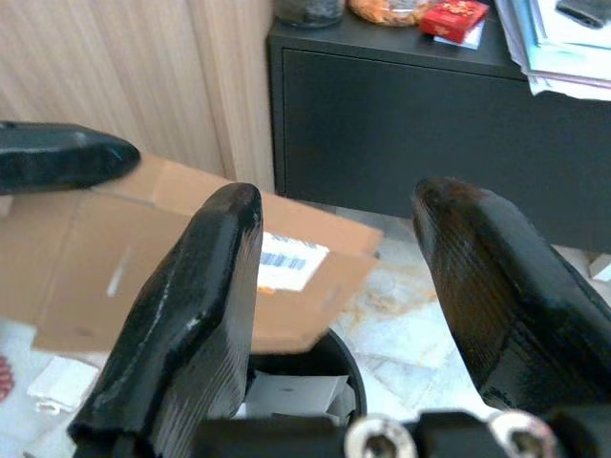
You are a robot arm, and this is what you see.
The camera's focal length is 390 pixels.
[request] Kindly provide the distance between the point at x=470, y=356 and the point at x=416, y=36. [cm]
[reply] Approximately 57.0 cm.
[request] Kindly provide the distance between the point at x=139, y=203 and the point at x=417, y=69. [cm]
[reply] Approximately 44.8 cm.
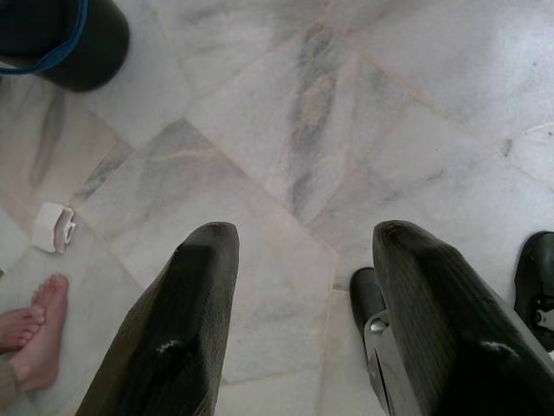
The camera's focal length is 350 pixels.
[request] Kindly provide the distance between the small white carton at x=54, y=227 and the point at x=67, y=216. [cm]
[reply] Approximately 3.6 cm.
[request] Kindly provide the distance between the point at x=130, y=42 and the point at x=479, y=165. [cm]
[reply] Approximately 81.4 cm.
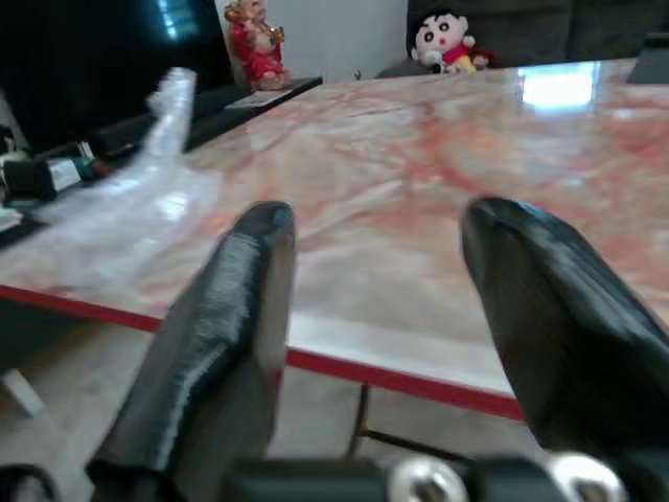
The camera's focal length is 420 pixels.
[request] Kindly provide the distance between the point at x=414, y=274 and the plastic bag at x=135, y=188. [cm]
[reply] Approximately 25.4 cm.
[request] Kindly provide the distance between the point at x=345, y=366 and the point at x=643, y=268. [cm]
[reply] Approximately 20.3 cm.
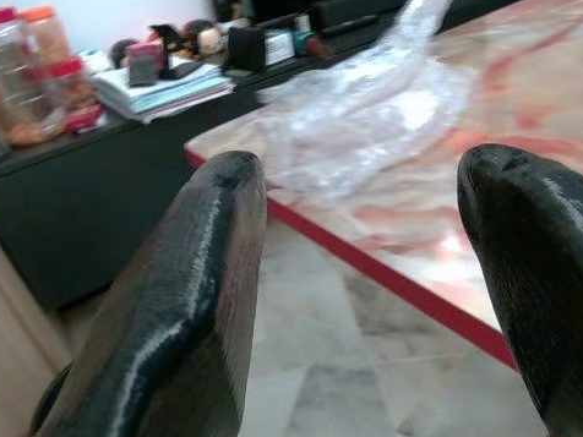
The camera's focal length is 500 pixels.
[request] Kindly provide the distance between the point at x=48, y=37 and the point at x=480, y=198. [cm]
[reply] Approximately 122.5 cm.
[request] Kindly provide the distance between the bag at x=371, y=102 and the point at x=528, y=277. [cm]
[reply] Approximately 27.1 cm.
